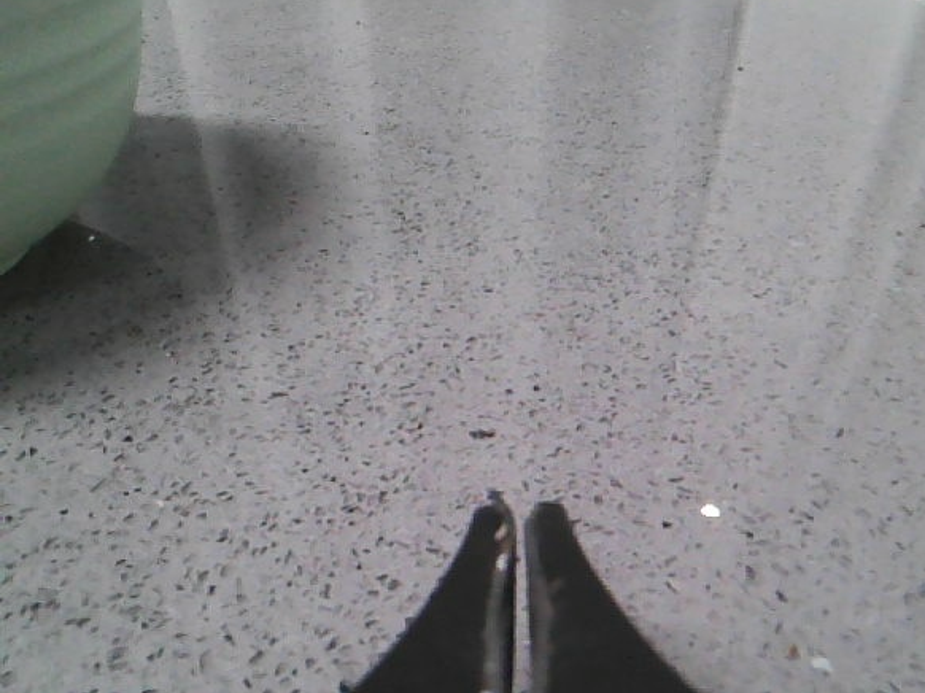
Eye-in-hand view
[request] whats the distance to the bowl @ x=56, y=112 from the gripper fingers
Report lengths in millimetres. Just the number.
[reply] 162
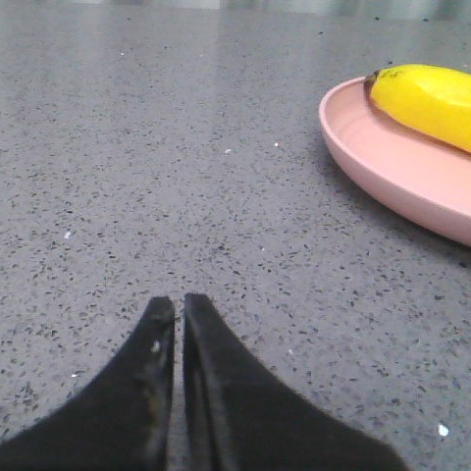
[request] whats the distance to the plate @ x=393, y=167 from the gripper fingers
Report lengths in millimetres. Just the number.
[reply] 212
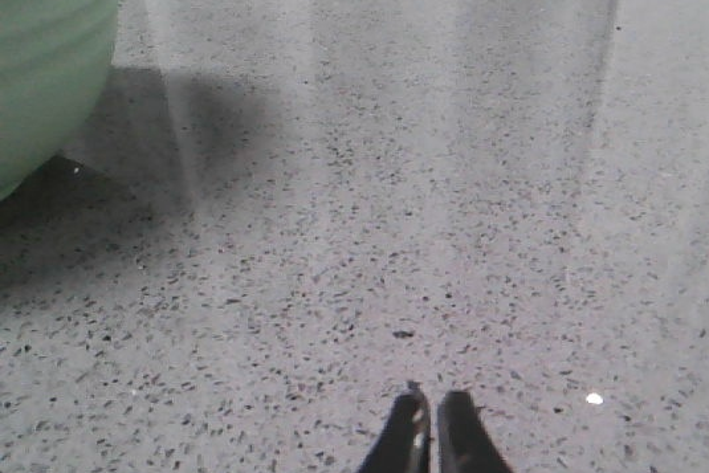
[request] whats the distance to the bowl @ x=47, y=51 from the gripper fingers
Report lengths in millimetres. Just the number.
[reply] 162
